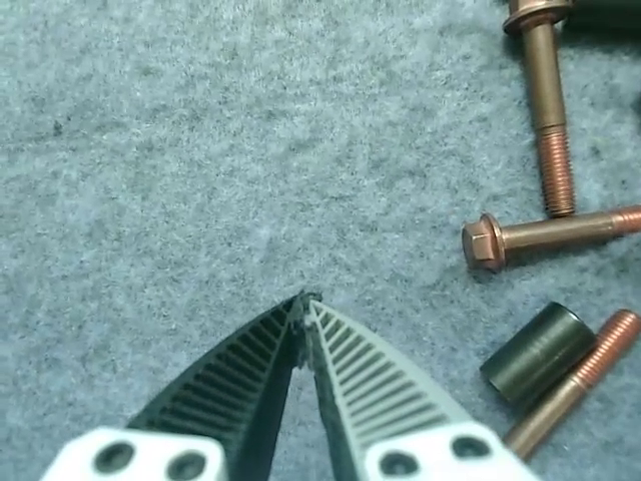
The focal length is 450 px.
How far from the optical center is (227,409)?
8.9cm

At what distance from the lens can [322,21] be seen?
0.17 meters

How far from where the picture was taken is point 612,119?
15.6 cm

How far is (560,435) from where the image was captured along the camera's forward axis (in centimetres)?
15.4

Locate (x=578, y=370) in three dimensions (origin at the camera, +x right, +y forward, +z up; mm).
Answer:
(84, 147, -42)

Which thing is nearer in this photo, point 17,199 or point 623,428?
point 623,428

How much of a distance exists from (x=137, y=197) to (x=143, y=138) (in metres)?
0.02

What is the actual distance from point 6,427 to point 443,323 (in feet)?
0.61

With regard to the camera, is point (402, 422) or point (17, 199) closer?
point (402, 422)

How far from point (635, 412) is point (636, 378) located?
1.1 centimetres

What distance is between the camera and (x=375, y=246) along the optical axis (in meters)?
0.17

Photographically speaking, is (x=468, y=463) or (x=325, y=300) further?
(x=325, y=300)

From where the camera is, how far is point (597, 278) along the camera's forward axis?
0.15 m

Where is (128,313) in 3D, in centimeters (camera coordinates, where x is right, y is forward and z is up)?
(-7.8, 18.3, -3.0)

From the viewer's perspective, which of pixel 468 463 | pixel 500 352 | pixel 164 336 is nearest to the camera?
pixel 468 463

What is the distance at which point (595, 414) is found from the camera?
0.15 m

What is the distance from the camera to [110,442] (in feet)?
0.25

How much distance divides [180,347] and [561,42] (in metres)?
0.18

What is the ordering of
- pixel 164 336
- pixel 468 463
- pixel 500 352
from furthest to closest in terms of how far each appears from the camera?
pixel 164 336 > pixel 500 352 > pixel 468 463

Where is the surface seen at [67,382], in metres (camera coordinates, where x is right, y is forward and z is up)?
(-0.104, 0.186, -0.059)

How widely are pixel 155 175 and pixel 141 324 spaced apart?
60 mm

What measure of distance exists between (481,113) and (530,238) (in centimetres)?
4.8

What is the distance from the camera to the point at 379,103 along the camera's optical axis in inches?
6.66
